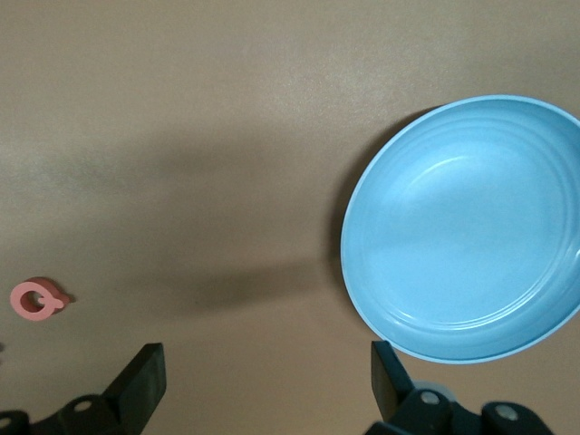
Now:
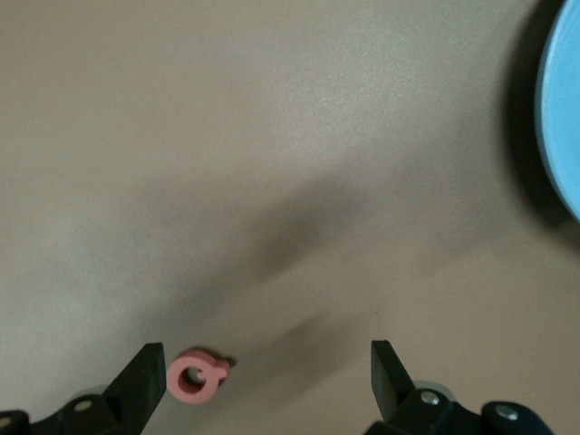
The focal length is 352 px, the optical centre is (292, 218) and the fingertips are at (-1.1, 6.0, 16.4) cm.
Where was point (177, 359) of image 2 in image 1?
[26, 281]
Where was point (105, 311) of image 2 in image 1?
out of view
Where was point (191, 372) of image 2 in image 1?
[35, 295]
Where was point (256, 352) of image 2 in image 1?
[94, 298]
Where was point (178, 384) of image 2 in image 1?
[20, 301]
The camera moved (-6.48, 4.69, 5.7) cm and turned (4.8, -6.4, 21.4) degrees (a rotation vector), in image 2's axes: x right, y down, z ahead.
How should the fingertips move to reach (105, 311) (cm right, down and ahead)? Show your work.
In image 1: out of view, so can't triangulate
Depth ≈ 21.7 cm
Right of the camera = (x - centre x) · depth / focal length = (105 - 292) · 21.7 / 352 = -11.5 cm
Down from the camera = (y - centre y) · depth / focal length = (311 - 218) · 21.7 / 352 = 5.7 cm
From the fingertips = (right, down, depth) - fingertips = (-11.5, 5.7, 21.7) - (-1.1, 6.0, 16.4) = (-10.4, -0.3, 5.3) cm
Between the fingers? no
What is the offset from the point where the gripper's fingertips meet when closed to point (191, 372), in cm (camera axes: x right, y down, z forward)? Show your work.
In image 1: (35, 295)
Lens distortion: small
Without the rotation = (35, 295) rotated by (-4.8, 6.4, -21.4) degrees = (131, 399)
Disparity in x = 131 - 191 = -60 px
Pixels from centre = 131 - 292 = -161 px
Depth = (focal length · move right - pixels from centre · move ahead) / disparity = (352 · (-6.48) - (-161) · 5.7) / (-60) = (-2280.96 - (-917.7)) / (-60) = -1363.26 / (-60) = 22.7 cm
Right of the camera = (x - centre x) · depth / focal length = (191 - 292) · 22.7 / 352 = -6.5 cm
Down from the camera = (y - centre y) · depth / focal length = (372 - 218) · 22.7 / 352 = 9.9 cm
From the fingertips = (right, down, depth) - fingertips = (-6.5, 9.9, 22.7) - (-1.1, 6.0, 16.4) = (-5.4, 3.9, 6.3) cm
Between the fingers? no
